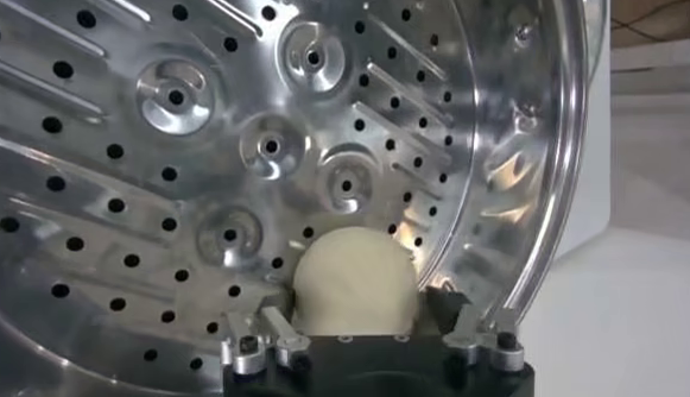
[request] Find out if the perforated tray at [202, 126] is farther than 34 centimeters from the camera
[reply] No.
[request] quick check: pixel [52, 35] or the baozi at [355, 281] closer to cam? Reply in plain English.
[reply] The nearer one is pixel [52, 35].
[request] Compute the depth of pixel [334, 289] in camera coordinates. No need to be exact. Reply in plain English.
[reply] Its depth is about 23 centimeters.
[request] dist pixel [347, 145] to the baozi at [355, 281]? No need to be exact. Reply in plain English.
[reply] roughly 8 centimeters
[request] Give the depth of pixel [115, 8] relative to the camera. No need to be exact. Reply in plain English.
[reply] 17 centimeters, roughly.
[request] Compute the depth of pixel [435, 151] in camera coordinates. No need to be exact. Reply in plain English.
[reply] It's 26 centimeters away.
